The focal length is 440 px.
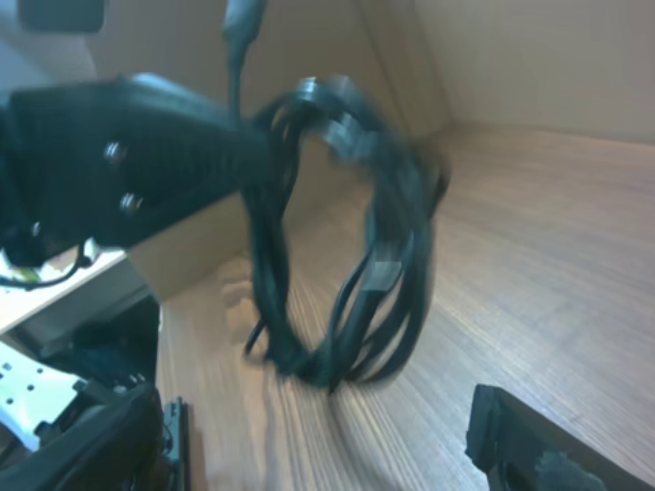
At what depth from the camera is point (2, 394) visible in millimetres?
388

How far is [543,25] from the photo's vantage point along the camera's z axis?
0.669 meters

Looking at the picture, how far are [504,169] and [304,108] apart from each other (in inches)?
26.28

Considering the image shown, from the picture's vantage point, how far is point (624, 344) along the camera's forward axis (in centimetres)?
39.4

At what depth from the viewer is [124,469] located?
0.079 metres

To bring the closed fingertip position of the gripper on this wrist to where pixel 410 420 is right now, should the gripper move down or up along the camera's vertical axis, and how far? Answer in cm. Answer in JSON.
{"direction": "down", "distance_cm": 13.7}

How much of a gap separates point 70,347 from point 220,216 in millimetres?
1568

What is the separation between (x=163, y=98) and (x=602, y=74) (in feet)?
2.203

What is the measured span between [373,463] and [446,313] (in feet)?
0.645

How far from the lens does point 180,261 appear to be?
3.152 feet

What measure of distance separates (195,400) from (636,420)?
0.518 metres

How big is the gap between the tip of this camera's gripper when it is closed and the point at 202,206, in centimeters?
10.9

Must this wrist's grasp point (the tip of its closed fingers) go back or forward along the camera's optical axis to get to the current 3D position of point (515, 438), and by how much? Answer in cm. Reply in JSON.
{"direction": "back", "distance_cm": 1.7}

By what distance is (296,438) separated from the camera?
0.482 metres

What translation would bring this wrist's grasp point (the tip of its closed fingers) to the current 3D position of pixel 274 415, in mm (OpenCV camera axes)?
(-61, 168, 431)

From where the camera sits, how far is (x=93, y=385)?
1.423 ft

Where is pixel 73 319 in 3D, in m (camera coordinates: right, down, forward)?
(-1.268, 0.371, 2.179)

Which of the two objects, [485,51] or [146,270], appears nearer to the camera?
[485,51]

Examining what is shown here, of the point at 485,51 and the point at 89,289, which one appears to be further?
the point at 89,289

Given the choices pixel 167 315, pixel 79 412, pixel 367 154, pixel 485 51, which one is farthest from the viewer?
pixel 167 315

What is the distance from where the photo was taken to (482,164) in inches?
31.32

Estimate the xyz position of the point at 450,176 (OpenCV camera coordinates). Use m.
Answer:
(0.228, -0.127, 0.818)

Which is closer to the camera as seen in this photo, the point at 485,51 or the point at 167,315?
the point at 485,51

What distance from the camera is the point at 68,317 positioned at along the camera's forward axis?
216.9 centimetres

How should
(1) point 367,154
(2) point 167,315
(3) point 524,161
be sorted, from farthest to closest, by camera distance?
1. (2) point 167,315
2. (3) point 524,161
3. (1) point 367,154

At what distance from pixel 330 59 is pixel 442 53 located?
235mm

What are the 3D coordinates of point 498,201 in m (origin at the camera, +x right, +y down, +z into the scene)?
(0.260, -0.068, 0.674)
